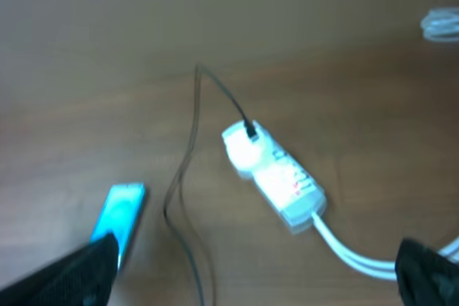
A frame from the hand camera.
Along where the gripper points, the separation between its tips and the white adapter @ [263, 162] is 31 centimeters.
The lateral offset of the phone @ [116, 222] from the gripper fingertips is 22 centimeters left.
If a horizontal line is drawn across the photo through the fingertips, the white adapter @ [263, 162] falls above it.
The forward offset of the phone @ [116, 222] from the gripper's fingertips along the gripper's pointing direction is 29 centimeters.
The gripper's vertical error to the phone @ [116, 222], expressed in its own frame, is 23 centimeters down.
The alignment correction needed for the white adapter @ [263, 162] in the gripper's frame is 1 centimeter right and 13 centimeters down.
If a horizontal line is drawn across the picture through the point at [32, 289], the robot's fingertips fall above it.
